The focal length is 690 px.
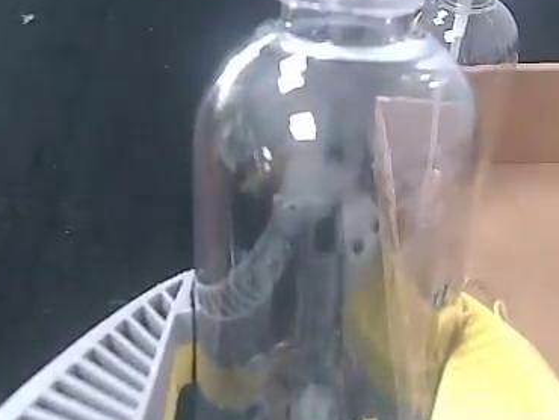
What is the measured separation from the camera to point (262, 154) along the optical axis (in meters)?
0.092

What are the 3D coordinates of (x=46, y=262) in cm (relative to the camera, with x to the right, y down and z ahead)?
(-9.6, 2.1, 28.4)

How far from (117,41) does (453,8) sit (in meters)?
0.222

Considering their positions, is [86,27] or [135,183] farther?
[86,27]

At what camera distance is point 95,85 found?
14.07 inches

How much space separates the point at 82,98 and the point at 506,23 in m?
0.217

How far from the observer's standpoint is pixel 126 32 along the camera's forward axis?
388 millimetres

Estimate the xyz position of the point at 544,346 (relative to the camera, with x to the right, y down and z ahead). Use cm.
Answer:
(9.7, 5.0, 25.6)

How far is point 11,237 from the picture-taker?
0.293 metres

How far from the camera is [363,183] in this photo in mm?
92

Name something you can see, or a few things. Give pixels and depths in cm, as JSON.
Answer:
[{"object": "uncapped bottle", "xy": [328, 186], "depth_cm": 9.2}]

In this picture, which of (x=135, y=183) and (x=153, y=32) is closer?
(x=135, y=183)

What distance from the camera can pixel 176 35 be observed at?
0.386m

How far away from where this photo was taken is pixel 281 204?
0.094 m

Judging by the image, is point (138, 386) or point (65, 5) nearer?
point (138, 386)

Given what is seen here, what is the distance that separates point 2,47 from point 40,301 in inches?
7.04

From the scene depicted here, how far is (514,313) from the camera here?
264 mm

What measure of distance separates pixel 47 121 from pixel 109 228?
0.081 meters
